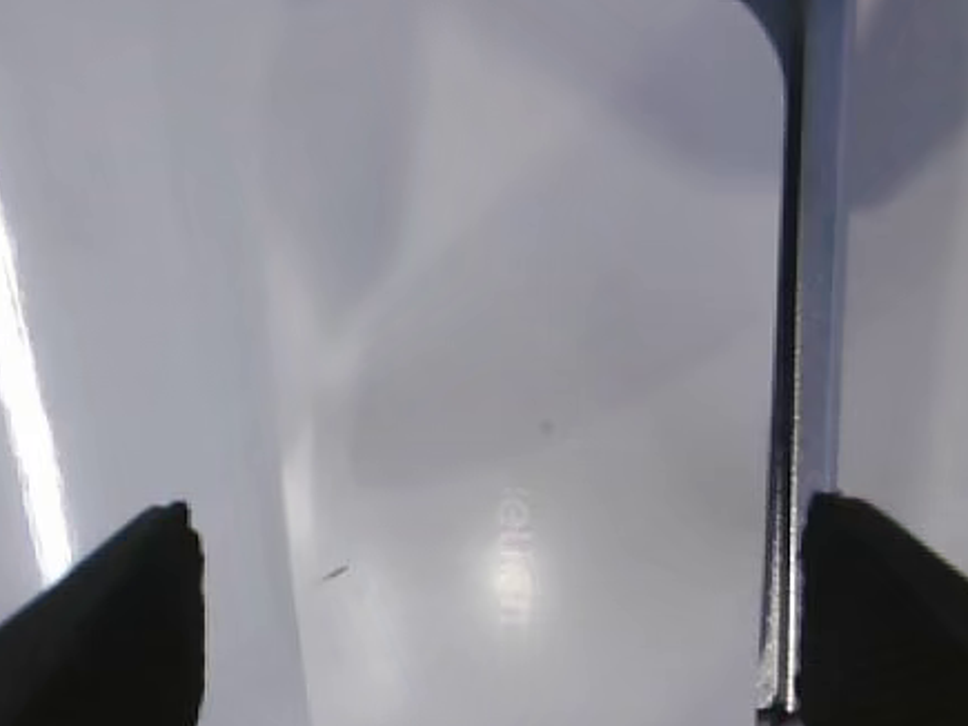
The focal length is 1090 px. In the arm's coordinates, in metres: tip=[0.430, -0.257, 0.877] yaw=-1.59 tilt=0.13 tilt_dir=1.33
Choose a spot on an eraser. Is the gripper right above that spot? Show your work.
Eraser: pixel (524, 384)
Spot straight below the gripper: (513, 472)
Error right in the image ≈ 0.001 m
Error up in the image ≈ 0.012 m
Image right, in the arm's axes = (cos(yaw), sin(yaw)) = (cos(-1.59), sin(-1.59)) = (-0.019, -1.000)
Image up, in the arm's axes = (-sin(yaw), cos(yaw)) = (1.000, -0.019)
Move = error right × image right + error up × image up = 0.001 × (-0.019, -1.000) + 0.012 × (1.000, -0.019) = (0.012, -0.001) m
New position = tip + move = (0.430, -0.257) + (0.012, -0.001) = (0.442, -0.258) m
Length of the move = √(0.012² + (-0.001)²) = 0.012 m
Lined up (within 0.02 m)? 0.012 < 0.02, so yes
